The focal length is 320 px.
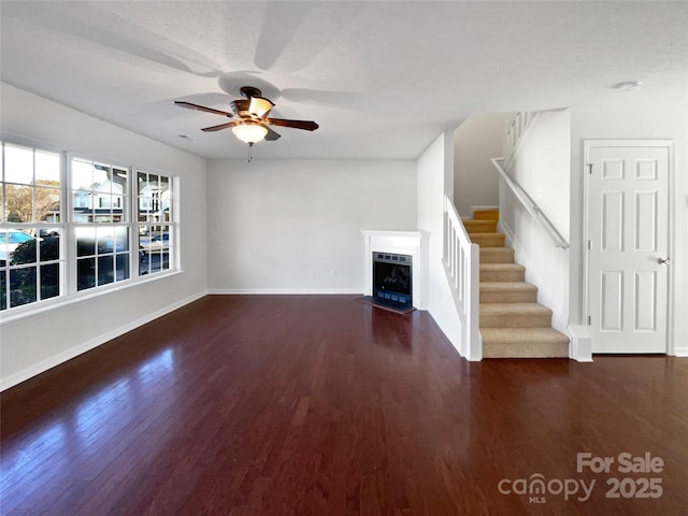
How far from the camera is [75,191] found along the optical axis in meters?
3.41

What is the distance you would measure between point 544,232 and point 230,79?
11.6 ft

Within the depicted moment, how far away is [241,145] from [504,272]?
4192 mm

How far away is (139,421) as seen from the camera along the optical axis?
7.13 feet

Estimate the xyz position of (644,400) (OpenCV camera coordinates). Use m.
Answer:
(2.33, 1.10, 2.46)

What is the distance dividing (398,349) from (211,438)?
203cm

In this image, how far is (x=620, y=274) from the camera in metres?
3.26

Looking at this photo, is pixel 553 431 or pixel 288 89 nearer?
pixel 553 431

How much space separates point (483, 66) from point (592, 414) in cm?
267

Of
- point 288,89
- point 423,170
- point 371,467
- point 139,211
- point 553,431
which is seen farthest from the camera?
point 423,170

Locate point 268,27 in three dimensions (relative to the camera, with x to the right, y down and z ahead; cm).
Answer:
(-46, -139, 191)

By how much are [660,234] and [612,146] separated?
1022 millimetres

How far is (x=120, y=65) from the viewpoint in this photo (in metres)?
2.40

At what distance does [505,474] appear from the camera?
1698 millimetres

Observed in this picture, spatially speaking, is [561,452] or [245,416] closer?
[561,452]

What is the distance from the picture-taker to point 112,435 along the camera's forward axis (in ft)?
6.63

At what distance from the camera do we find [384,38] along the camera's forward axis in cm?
201

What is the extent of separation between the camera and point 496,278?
4.02 metres

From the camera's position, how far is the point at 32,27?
195 centimetres

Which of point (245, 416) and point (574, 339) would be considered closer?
point (245, 416)

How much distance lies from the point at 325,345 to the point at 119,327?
101 inches

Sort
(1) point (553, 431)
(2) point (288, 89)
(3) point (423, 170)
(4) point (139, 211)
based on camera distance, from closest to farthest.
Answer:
(1) point (553, 431), (2) point (288, 89), (4) point (139, 211), (3) point (423, 170)

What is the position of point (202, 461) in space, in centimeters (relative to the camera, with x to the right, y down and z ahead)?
(-80, 115, 179)
